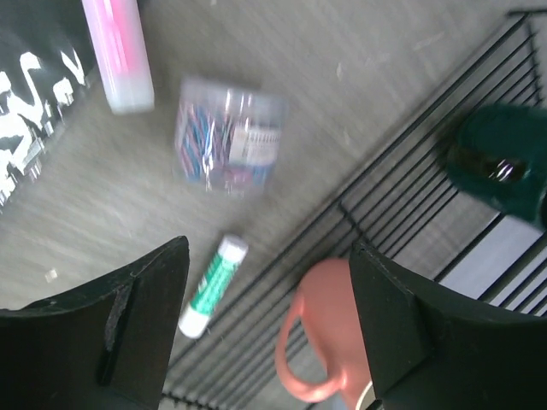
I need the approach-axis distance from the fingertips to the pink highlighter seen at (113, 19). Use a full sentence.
Only counting the approach direction, the pink highlighter seen at (113, 19) is forward of the fingertip plane by 8.3 centimetres.

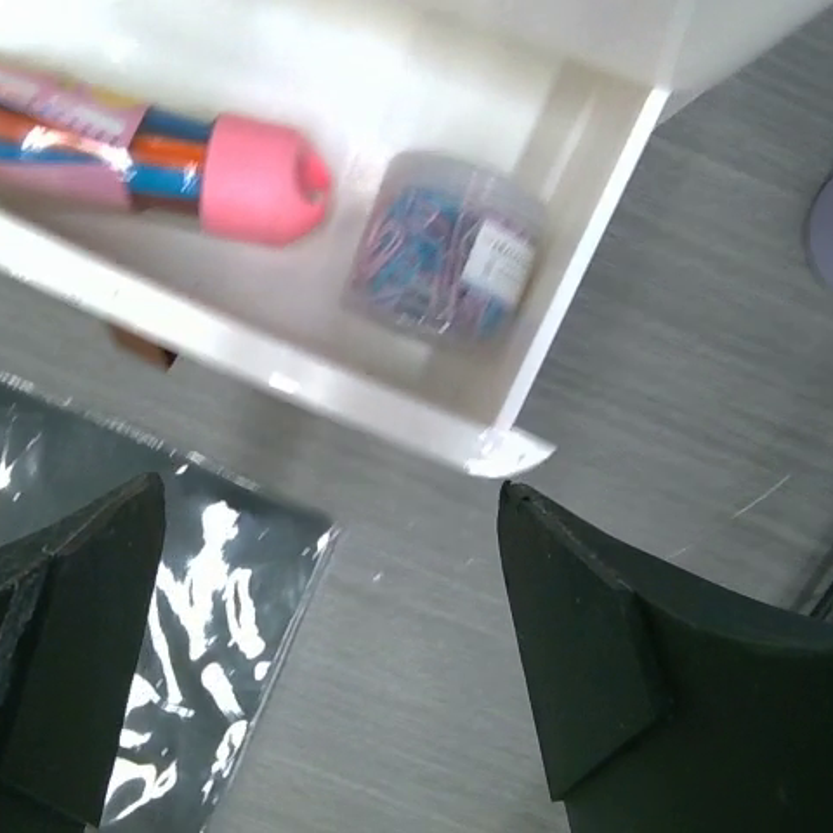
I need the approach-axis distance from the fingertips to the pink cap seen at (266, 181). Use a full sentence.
Only counting the approach direction, the pink cap seen at (266, 181) is forward of the fingertip plane by 12.0 centimetres.

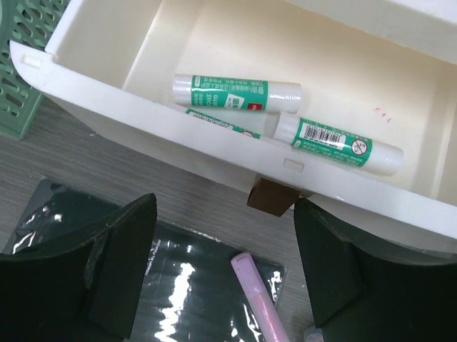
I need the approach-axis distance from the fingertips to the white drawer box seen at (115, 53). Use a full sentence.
Only counting the approach direction, the white drawer box seen at (115, 53) is forward of the fingertip plane by 8.5 centimetres.

